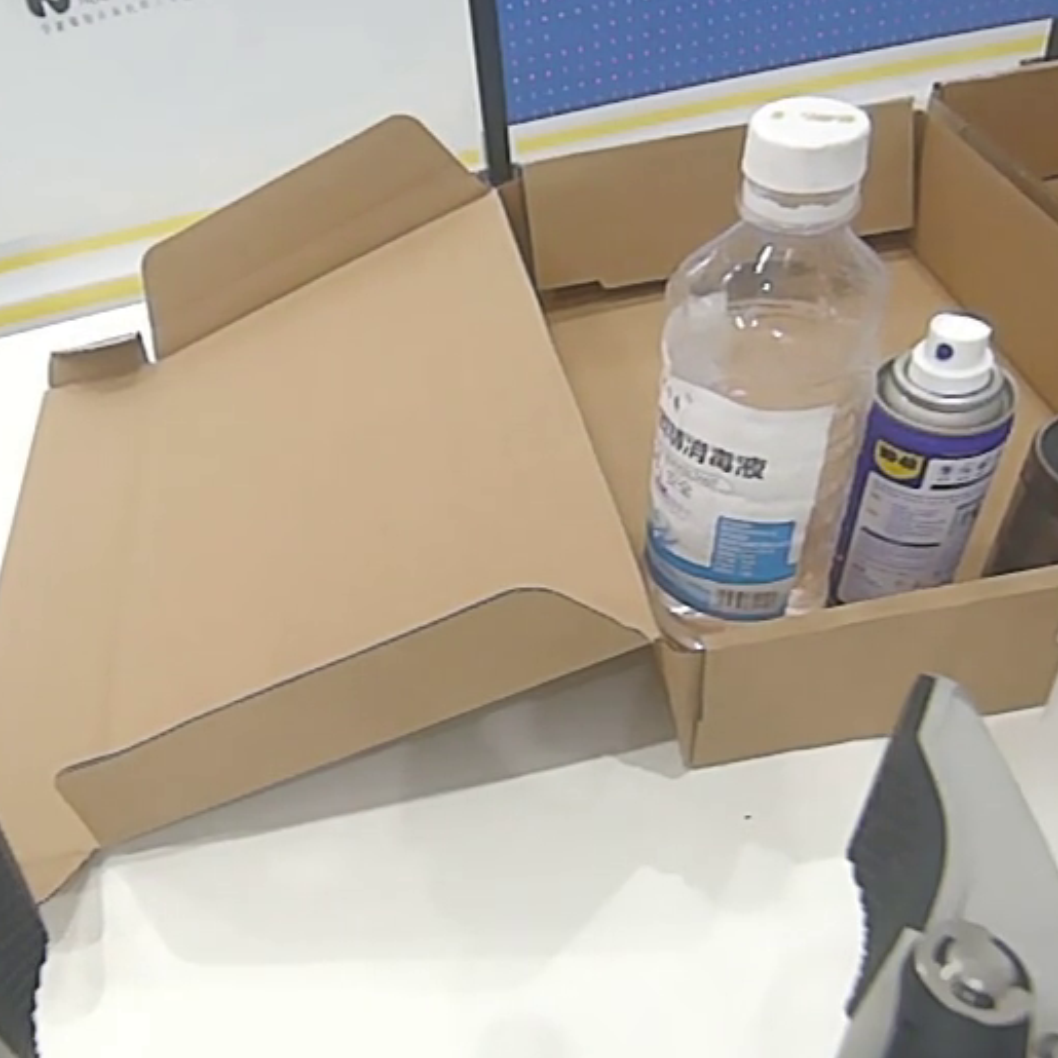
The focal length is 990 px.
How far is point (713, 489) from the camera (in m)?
0.306
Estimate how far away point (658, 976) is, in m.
0.293
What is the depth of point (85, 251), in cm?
243.7
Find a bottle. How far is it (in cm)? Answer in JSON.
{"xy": [771, 317], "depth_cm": 26.9}
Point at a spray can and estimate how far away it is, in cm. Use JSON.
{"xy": [946, 401], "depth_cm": 29.4}
